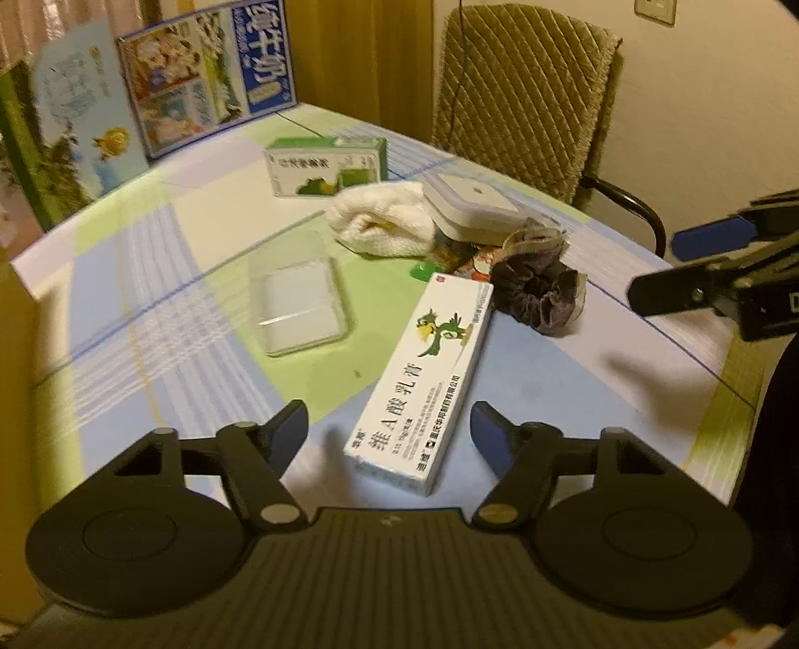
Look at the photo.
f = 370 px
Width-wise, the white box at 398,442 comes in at 4.0 cm.
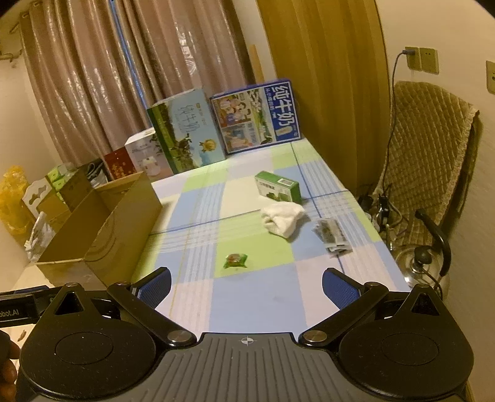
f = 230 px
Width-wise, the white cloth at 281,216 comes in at 6.9 cm.
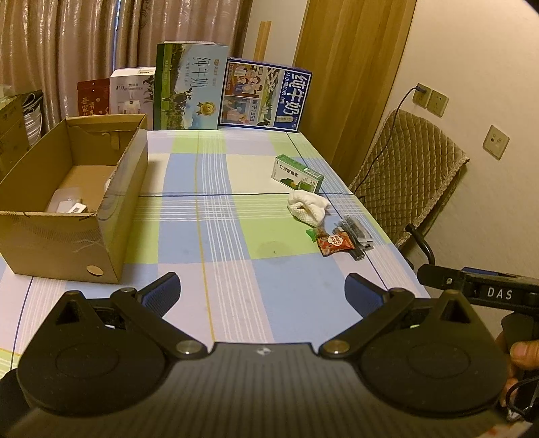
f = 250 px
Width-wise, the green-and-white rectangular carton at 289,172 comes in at 5.9 cm.
